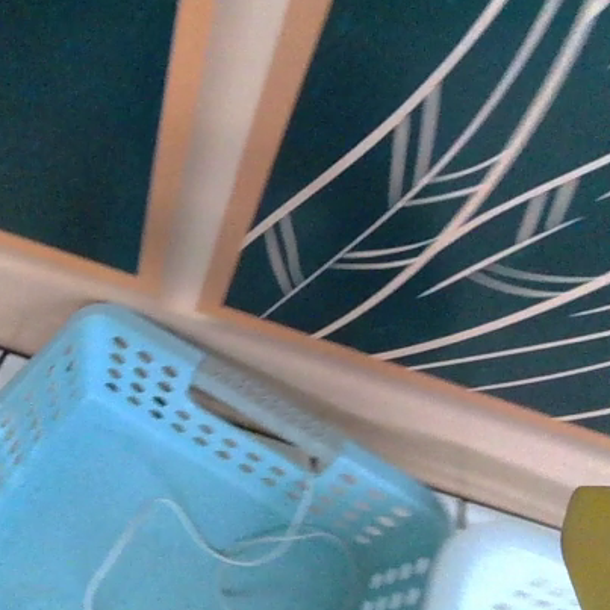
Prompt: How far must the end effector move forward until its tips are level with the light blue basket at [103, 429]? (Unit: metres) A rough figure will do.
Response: 0.20 m more.

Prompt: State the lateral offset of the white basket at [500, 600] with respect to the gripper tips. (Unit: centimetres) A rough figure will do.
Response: 11 cm to the right, approximately.

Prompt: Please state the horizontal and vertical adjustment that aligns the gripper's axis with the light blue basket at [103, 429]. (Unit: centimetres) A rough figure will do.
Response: Move 9 cm to the left and 15 cm down.

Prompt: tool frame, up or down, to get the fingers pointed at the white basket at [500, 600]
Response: In the tool frame, pointing straight at the white basket at [500, 600] requires the gripper to move down.

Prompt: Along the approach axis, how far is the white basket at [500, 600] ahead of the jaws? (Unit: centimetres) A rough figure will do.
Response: 12 cm more.

